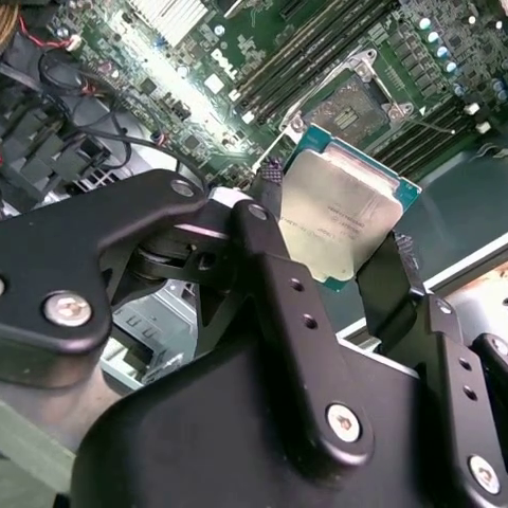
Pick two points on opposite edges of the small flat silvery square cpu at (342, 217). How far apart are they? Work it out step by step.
True size ~ 4.2 cm
Edges: (281, 180), (382, 242)
Size in pixels = sqrt((382 - 281)**2 + (242 - 180)**2) = 119 px
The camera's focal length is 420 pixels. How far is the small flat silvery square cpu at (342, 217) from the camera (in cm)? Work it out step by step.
Depth = focal length * true size / size in pixels = 420 * 4.2 / 119 = 14.8 cm
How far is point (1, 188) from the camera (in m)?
0.318
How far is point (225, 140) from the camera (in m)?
0.382
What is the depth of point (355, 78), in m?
0.349
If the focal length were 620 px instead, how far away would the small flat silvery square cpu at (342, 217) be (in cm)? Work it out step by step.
Depth = focal length * true size / size in pixels = 620 * 4.2 / 119 = 21.9 cm
